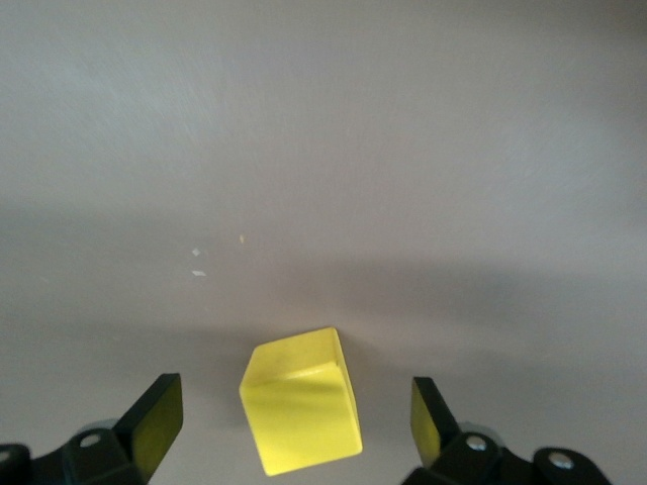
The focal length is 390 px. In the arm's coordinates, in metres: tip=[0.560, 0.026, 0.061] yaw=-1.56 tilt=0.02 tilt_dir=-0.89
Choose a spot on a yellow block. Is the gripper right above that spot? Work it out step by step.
Yellow block: pixel (300, 399)
Where the gripper would land: (301, 369)
Error right in the image ~ 0.000 m
Error up in the image ~ -0.013 m
Image right, in the arm's axes = (cos(yaw), sin(yaw)) = (cos(-1.56), sin(-1.56)) = (0.011, -1.000)
Image up, in the arm's axes = (-sin(yaw), cos(yaw)) = (1.000, 0.011)
Move = error right * image right + error up * image up = 0.000 * (0.011, -1.000) + (-0.013) * (1.000, 0.011) = (-0.013, 0.000) m
Target = tip + move = (0.560, 0.026) + (-0.013, 0.000) = (0.547, 0.026) m
Distance to move = sqrt((-0.013)**2 + 0.000**2) = 0.013 m
Lined up (within 0.02 m)? 0.013 < 0.02, so yes
